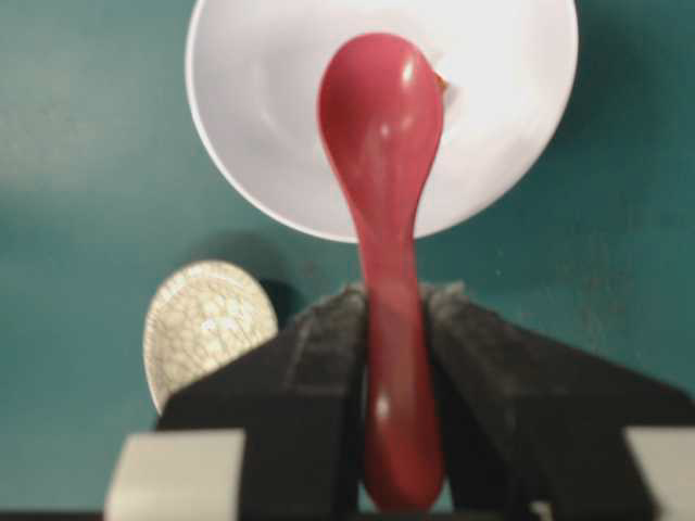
Prompt: what is distance of the surface at (501, 33) to the camera
Response: 303 millimeters

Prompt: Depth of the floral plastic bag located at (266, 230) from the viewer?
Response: no floral plastic bag in this image

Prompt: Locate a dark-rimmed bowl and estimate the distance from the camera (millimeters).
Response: no dark-rimmed bowl in view

Prompt: Estimate depth: the bowl located at (261, 110).
Response: 317 millimeters

Prompt: which one is more distant the surface at (63, 325) or the surface at (394, 251)
Response: the surface at (63, 325)

